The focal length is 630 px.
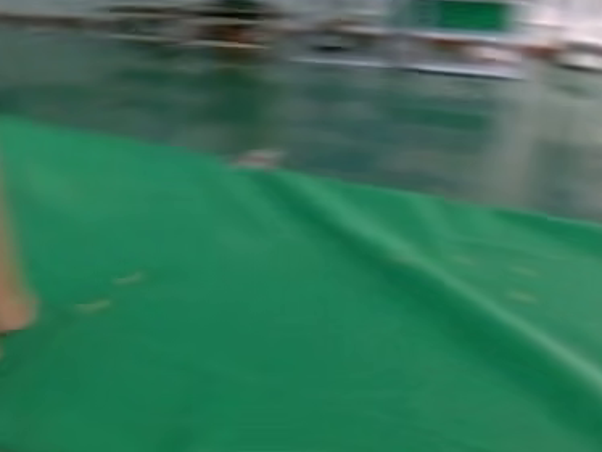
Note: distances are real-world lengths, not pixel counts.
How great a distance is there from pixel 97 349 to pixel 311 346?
163 mm

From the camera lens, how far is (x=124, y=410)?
0.402m

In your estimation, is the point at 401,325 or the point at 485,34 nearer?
the point at 401,325

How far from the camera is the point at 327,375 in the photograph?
46.4 cm

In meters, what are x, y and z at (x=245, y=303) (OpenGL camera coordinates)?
(-0.049, -0.067, -0.543)

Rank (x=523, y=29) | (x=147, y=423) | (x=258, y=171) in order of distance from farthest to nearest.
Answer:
(x=523, y=29), (x=258, y=171), (x=147, y=423)

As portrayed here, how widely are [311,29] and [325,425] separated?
512.8 centimetres

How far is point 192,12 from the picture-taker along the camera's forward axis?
17.239 ft

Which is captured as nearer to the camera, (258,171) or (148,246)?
(148,246)

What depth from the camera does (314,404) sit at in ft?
1.414

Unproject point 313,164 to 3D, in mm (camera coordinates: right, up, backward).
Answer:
(55, 306, -3193)

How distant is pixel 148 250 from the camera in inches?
24.32

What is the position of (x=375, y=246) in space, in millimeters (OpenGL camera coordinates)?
(76, -22, -667)

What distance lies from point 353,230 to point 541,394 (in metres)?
0.282

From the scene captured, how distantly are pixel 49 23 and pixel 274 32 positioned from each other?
6.560 feet

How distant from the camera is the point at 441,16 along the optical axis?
5118 millimetres

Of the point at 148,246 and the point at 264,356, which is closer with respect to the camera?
the point at 264,356

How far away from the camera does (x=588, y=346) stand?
1.763ft

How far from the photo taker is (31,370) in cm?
42.6

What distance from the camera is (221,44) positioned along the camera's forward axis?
210.49 inches

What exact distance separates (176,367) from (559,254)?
1.454 ft

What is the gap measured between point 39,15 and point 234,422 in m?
5.785

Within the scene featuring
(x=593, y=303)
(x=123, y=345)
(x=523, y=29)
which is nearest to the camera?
(x=123, y=345)
